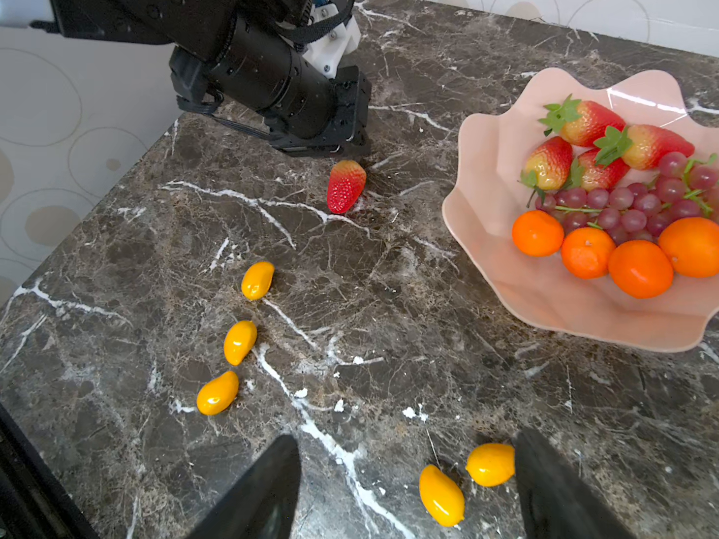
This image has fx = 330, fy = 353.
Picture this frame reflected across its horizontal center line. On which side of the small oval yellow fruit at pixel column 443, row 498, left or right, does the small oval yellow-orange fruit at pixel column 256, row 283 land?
left
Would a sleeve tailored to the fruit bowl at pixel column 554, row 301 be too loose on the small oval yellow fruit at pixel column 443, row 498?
yes
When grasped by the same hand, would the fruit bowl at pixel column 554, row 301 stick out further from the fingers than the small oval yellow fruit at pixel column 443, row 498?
yes
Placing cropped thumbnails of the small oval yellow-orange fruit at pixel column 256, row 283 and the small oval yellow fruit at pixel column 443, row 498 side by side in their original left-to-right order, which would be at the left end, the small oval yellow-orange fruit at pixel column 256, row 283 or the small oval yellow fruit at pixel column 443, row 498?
the small oval yellow-orange fruit
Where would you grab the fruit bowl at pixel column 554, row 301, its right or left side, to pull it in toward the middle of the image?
left
